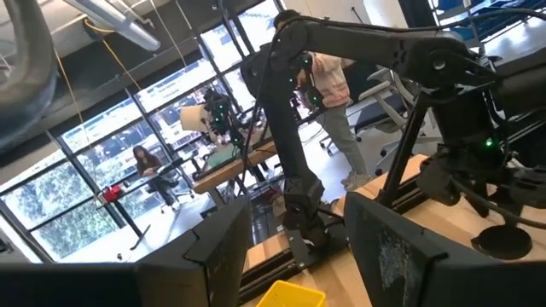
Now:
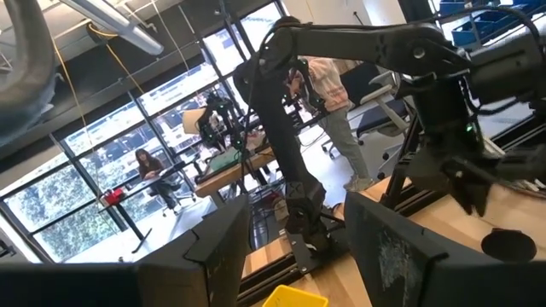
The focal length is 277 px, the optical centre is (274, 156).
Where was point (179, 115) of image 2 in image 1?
[177, 112]
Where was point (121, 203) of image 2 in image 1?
[119, 200]
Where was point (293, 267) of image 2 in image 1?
[290, 262]
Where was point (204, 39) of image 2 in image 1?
[201, 35]
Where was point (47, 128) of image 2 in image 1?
[43, 125]
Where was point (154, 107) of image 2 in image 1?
[152, 103]
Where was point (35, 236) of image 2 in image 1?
[33, 233]
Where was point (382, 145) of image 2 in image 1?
[380, 141]
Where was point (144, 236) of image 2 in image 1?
[142, 233]
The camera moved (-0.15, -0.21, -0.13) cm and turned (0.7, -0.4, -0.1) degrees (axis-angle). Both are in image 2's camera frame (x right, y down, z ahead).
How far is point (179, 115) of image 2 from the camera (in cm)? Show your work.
Same point in image 1: (177, 112)
Lens distortion: small
Without the rotation = (177, 112) rotated by (-0.7, 0.4, 0.1) degrees = (179, 115)
Parallax in x = 179 - 179 = 0 px, too small to triangulate
Estimated depth ≈ 381.5 cm
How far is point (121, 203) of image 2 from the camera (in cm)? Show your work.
Same point in image 1: (119, 200)
Lens distortion: small
Without the rotation = (119, 200) rotated by (-0.7, 0.4, 0.1) degrees = (121, 203)
Parallax in x = 121 - 121 = 0 px, too small to triangulate
Estimated depth ≈ 394.2 cm
